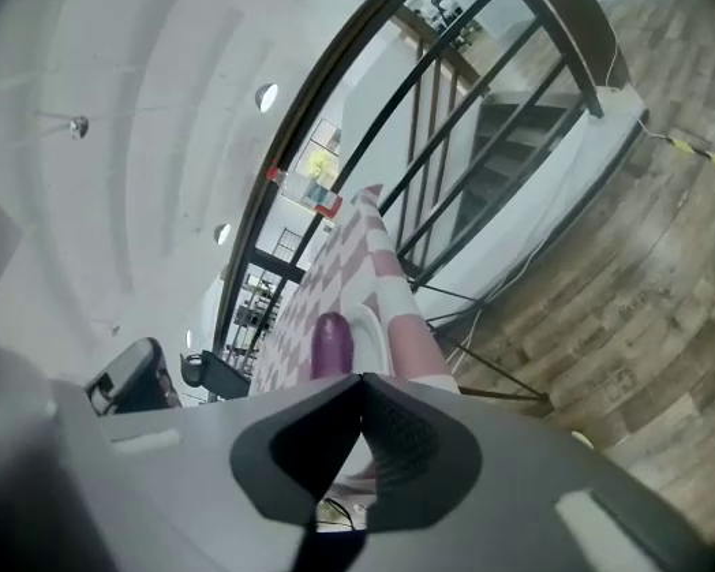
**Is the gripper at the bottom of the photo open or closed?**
The gripper looks closed, with its two fingertips meeting.

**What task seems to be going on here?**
The gripper seems to be near a tabletop to handle the items on it, though the exact task isn't clear.

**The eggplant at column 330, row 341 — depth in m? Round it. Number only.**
0.23

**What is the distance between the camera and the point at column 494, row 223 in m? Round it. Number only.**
0.91

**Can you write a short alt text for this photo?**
A tilted wrist-camera view of a gripper by a table with a pink and white checkered cloth, with a dark railing and a wooden floor beyond.

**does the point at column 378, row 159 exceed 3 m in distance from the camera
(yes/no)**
no

